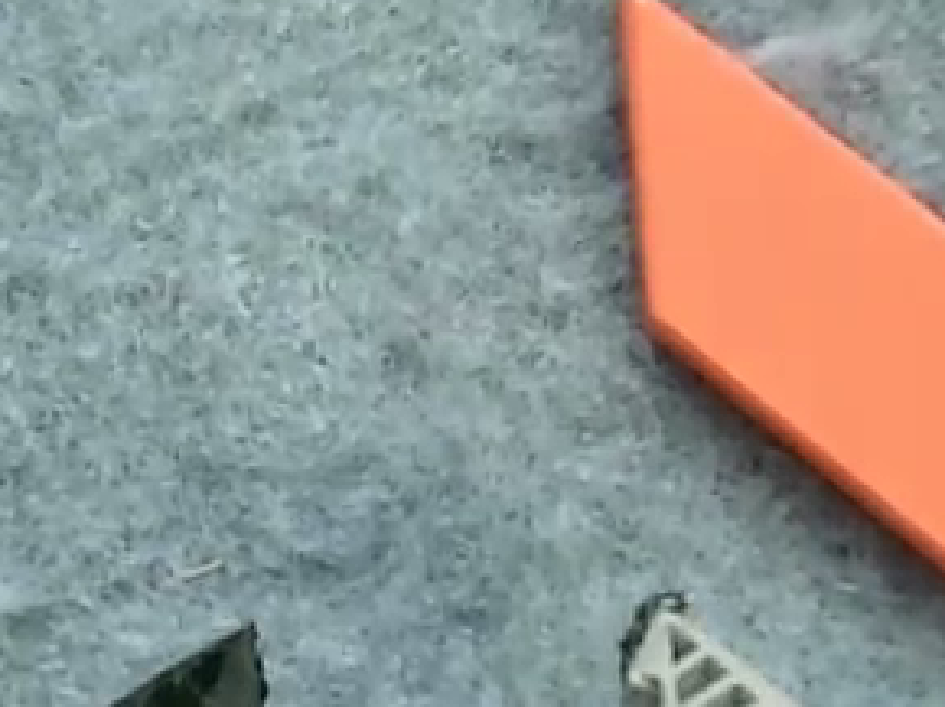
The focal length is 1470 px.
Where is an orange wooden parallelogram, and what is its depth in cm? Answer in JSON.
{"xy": [832, 301], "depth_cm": 14.3}
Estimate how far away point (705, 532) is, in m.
0.151
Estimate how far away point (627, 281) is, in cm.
15.3
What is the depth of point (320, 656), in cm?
15.4
